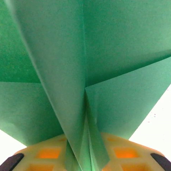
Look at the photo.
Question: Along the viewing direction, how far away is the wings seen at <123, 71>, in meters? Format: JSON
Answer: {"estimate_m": 0.08}

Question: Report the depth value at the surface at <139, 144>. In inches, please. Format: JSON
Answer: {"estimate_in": 3}

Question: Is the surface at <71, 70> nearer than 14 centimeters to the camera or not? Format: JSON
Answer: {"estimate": true}

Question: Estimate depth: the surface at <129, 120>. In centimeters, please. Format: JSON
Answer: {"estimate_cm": 9}

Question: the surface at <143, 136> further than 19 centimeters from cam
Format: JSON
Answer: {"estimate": false}

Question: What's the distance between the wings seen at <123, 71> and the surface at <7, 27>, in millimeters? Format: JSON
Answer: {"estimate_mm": 60}

